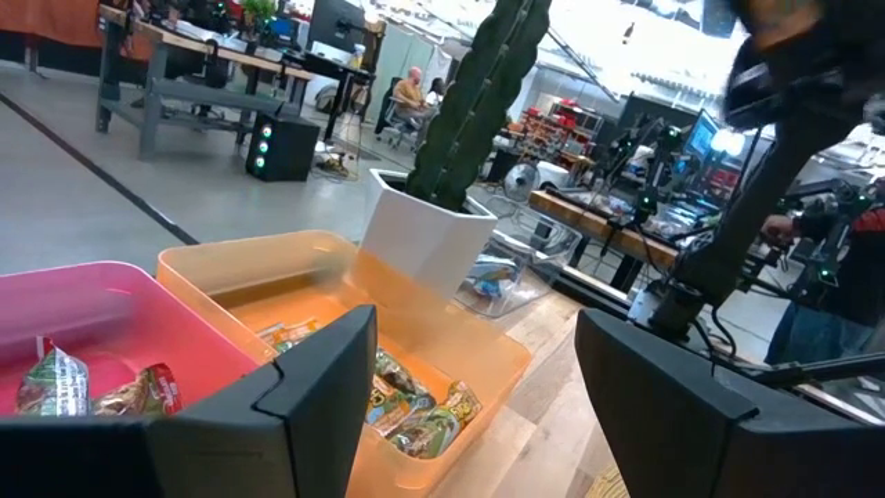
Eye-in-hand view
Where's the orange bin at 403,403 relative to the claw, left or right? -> left
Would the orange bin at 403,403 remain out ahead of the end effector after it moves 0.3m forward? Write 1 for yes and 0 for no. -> 0
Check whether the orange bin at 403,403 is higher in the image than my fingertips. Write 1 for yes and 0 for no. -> 0
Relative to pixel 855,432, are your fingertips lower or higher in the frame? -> higher
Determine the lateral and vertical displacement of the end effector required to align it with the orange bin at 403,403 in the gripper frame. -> 0.043m to the left, 0.167m down
